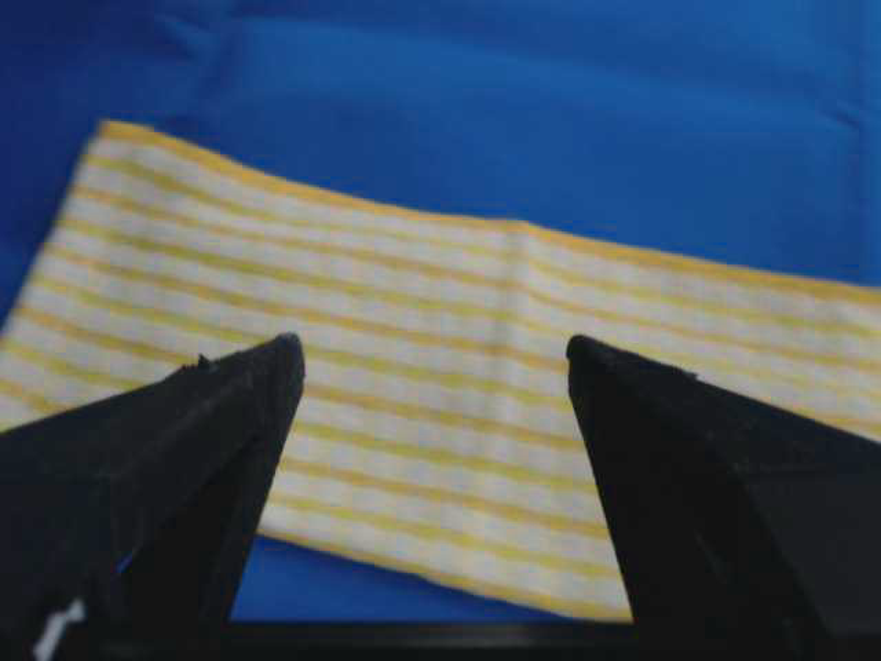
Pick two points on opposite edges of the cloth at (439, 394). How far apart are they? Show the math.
True size ≈ 13.2 cm
Edges: (401, 568), (478, 220)
Size in pixels = √((478 - 401)² + (568 - 220)²) = 356 px
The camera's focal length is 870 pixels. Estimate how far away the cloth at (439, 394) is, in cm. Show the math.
Distance from the camera = focal length × true size / size in pixels = 870 × 13.2 / 356 = 32.3 cm
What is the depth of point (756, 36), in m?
0.382
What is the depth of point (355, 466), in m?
0.293
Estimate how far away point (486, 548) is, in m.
0.281
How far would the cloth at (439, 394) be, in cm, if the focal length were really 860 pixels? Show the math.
Distance from the camera = focal length × true size / size in pixels = 860 × 13.2 / 356 = 31.9 cm
